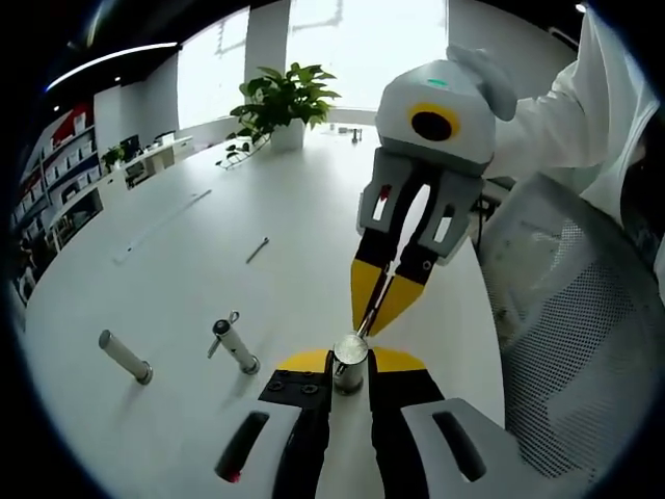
<question>camera distance: point (344,386) less than point (520,183)? (yes/no)</question>
<answer>Yes</answer>
<question>I want to know how far point (237,153) is from the camera. (Unit: millimeters) Roughly is fine.</question>
<answer>572 mm</answer>
<question>Ranking point (222,84) and point (218,216) by distance from the camera, which comes out farther?</question>
<answer>Point (222,84)</answer>
<question>In terms of distance to the camera, which is greater: point (275,79) or point (179,242)?</question>
<answer>Point (275,79)</answer>
